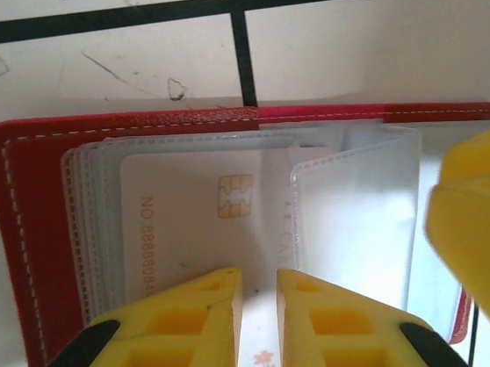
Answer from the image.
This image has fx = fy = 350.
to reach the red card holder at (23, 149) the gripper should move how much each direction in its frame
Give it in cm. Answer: 5.0 to the left, then 4.2 up, then 0.4 back
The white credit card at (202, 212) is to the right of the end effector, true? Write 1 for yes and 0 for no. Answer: 0
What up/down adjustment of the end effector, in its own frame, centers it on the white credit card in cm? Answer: 2.2 up
